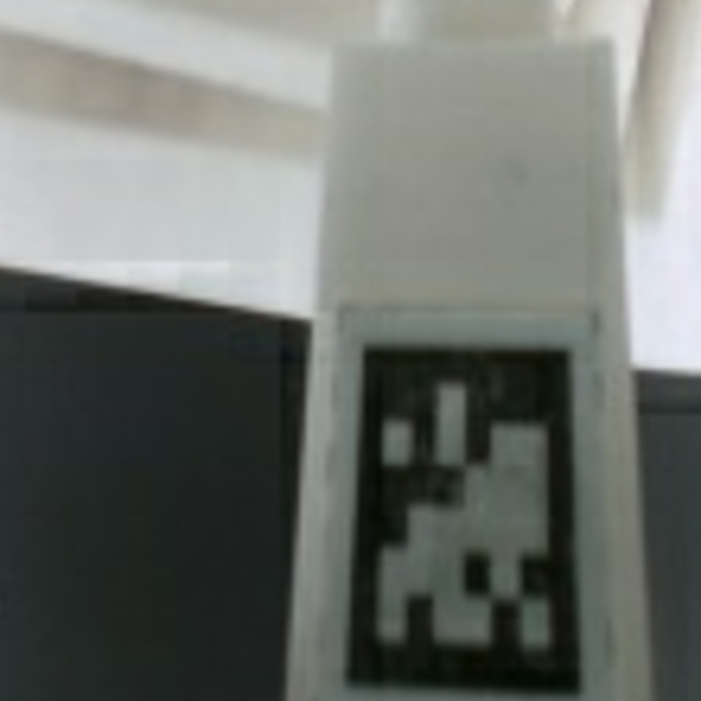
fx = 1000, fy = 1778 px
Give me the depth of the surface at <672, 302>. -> 16.9 centimetres
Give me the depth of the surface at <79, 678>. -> 28.1 centimetres
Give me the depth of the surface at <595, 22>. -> 15.6 centimetres
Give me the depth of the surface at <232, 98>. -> 16.7 centimetres
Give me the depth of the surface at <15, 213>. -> 17.5 centimetres
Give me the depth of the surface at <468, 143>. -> 9.0 centimetres
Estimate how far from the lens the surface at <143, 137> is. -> 16.6 centimetres
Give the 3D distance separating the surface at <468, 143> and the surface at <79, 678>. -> 21.8 centimetres
